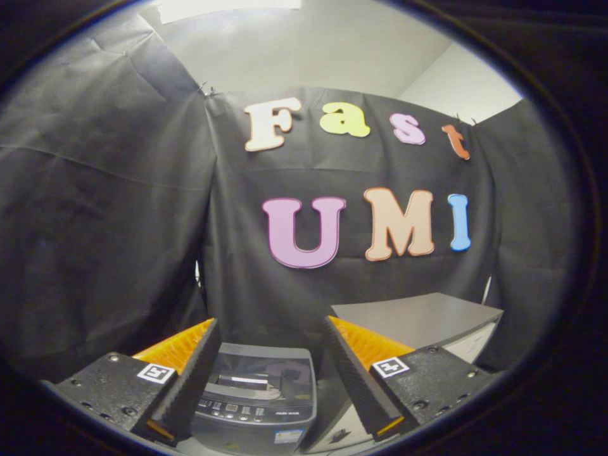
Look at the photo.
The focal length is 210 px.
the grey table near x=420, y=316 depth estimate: 379mm.
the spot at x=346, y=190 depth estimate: 751mm.
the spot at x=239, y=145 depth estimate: 773mm.
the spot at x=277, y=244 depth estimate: 766mm.
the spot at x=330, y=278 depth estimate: 757mm.
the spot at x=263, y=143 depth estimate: 768mm.
